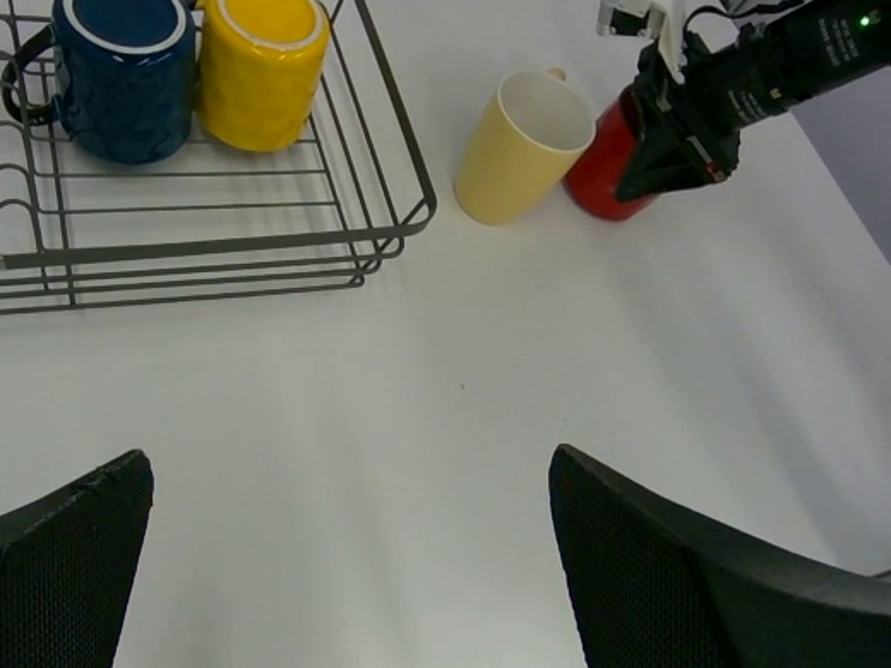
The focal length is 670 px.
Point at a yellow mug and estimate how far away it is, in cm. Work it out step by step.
Pixel: (263, 59)
Edge pixels: (200, 61), (321, 63)
Size in pixels = sqrt((321 - 200)**2 + (63 - 61)**2) = 121 px
Real size ~ 8.0 cm
Distance from the camera = focal length * real size / size in pixels = 670 * 8.0 / 121 = 44.3 cm
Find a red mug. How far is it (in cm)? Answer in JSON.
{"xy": [600, 178], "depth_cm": 56.8}
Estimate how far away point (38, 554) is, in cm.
9.8
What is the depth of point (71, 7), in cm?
38.6
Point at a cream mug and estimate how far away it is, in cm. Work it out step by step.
Pixel: (523, 146)
Edge pixels: (468, 213), (567, 84)
Size in pixels = sqrt((567 - 468)**2 + (213 - 84)**2) = 163 px
Real size ~ 12.0 cm
Distance from the camera = focal length * real size / size in pixels = 670 * 12.0 / 163 = 49.3 cm
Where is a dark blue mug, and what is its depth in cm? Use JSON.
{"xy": [129, 67], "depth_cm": 39.0}
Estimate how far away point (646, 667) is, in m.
0.097
